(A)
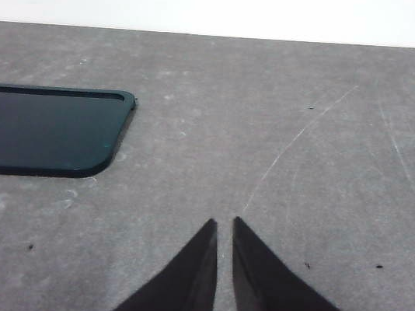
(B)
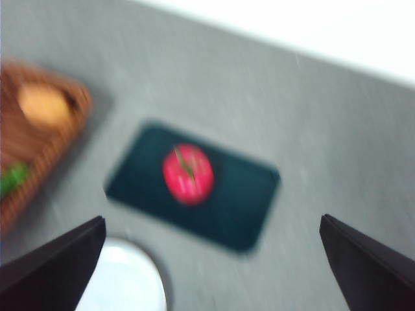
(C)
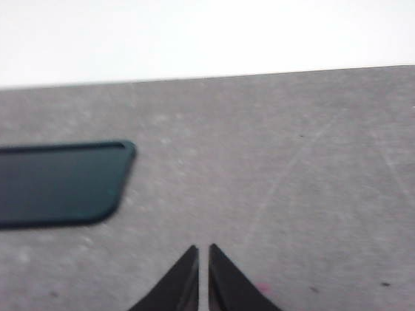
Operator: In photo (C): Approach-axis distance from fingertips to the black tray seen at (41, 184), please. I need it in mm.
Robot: 247 millimetres
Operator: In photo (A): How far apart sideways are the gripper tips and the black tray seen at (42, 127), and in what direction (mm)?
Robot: left 187 millimetres
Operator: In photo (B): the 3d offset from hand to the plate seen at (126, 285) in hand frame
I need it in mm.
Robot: left 126 millimetres, down 263 millimetres, forward 228 millimetres
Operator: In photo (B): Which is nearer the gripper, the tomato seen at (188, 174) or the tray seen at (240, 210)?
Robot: the tomato
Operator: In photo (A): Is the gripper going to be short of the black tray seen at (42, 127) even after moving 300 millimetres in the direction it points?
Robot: no
